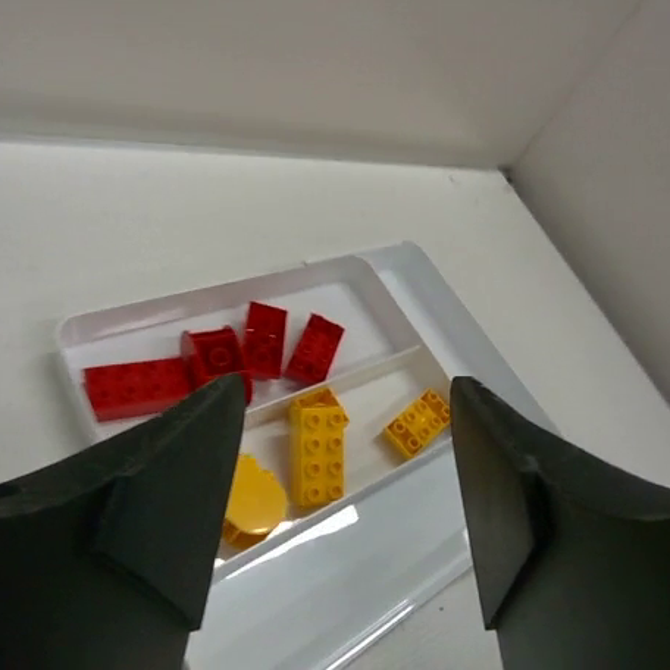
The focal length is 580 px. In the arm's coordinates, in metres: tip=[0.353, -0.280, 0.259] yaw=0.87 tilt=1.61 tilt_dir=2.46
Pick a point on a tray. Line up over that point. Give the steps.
Tray: at (391, 544)
Spot straight below the gripper: (178, 624)
Offset right in the image: about 0.134 m
Offset up in the image: about 0.066 m
Image right, in the arm's axes = (cos(yaw), sin(yaw)) = (cos(0.87), sin(0.87)) = (0.645, 0.764)
Image up, in the arm's axes = (-sin(yaw), cos(yaw)) = (-0.764, 0.645)
Move = offset right * image right + offset up * image up = 0.134 * (0.645, 0.764) + 0.066 * (-0.764, 0.645) = (0.036, 0.145) m
Goal = tip + move = (0.353, -0.280) + (0.036, 0.145) = (0.389, -0.135) m
Length of the move = sqrt(0.036^2 + 0.145^2) = 0.149 m
Already lined up (within 0.02 m)? 0.149 >= 0.02, so no
